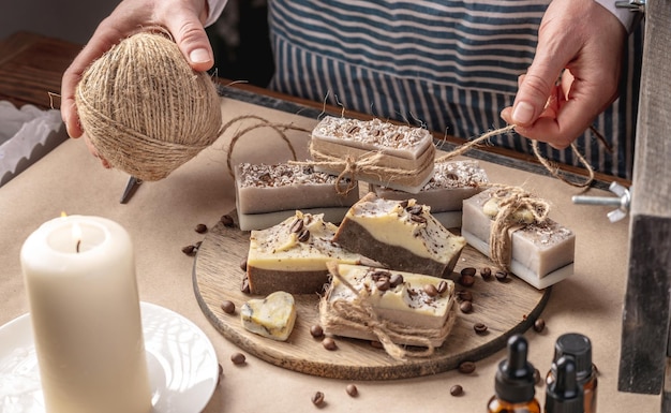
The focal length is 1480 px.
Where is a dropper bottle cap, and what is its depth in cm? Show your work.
Pixel: (516, 373)
Edges: (513, 402), (518, 335)
Size in the image = sqrt((518 - 513)^2 + (402 - 335)^2) = 67 px
Physical size: about 3.4 cm
Depth = focal length * physical size / size in the image = 1480 * 3.4 / 67 = 75.1 cm
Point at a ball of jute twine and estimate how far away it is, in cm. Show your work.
Pixel: (147, 106)
Edges: (99, 58), (195, 155)
Size in the image = sqrt((195 - 99)^2 + (155 - 58)^2) = 136 px
Physical size: about 9.1 cm
Depth = focal length * physical size / size in the image = 1480 * 9.1 / 136 = 99.0 cm
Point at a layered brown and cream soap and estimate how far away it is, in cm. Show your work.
Pixel: (400, 236)
Edges: (344, 219), (459, 254)
Size in the image = sqrt((459 - 344)^2 + (254 - 219)^2) = 120 px
Physical size: about 7.8 cm
Depth = focal length * physical size / size in the image = 1480 * 7.8 / 120 = 96.2 cm
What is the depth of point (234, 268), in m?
0.99
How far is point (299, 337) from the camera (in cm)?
92.8
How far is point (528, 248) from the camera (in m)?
0.96
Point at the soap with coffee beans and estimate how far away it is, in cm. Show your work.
Pixel: (389, 304)
Edges: (323, 297), (456, 312)
Size in the image = sqrt((456 - 323)^2 + (312 - 297)^2) = 134 px
Physical size: about 8.2 cm
Depth = focal length * physical size / size in the image = 1480 * 8.2 / 134 = 90.6 cm
